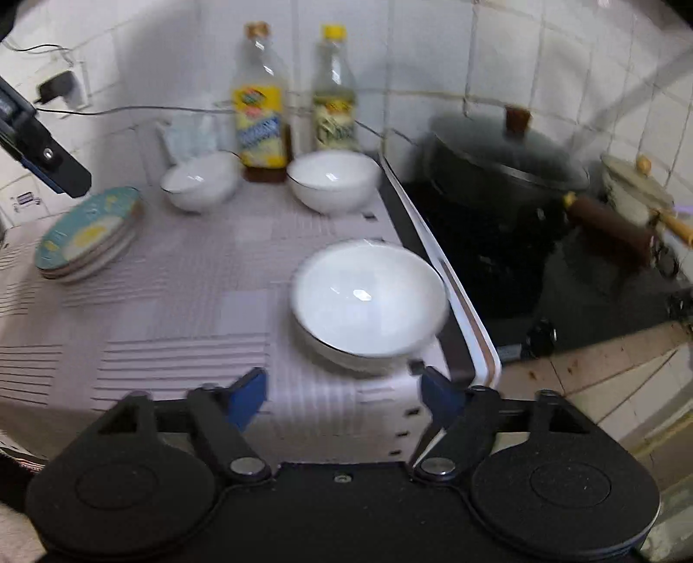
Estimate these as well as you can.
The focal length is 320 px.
- farthest of the surface at (387, 69) and the surface at (159, 176): surface at (159, 176)
- sensor-to-surface at (269, 196) distance (centimetres): 43.9
- the surface at (475, 232) depth estimate (centimetres): 42.4
- measured distance the surface at (475, 232) to the surface at (159, 176) (centimetres): 54.4
- the surface at (572, 179) distance from viewpoint (centimetres): 31.1
- foreground pick, the surface at (126, 128) vs the surface at (222, 381): surface at (222, 381)
- the surface at (387, 69) / the surface at (269, 196) distance (centimetres): 28.5
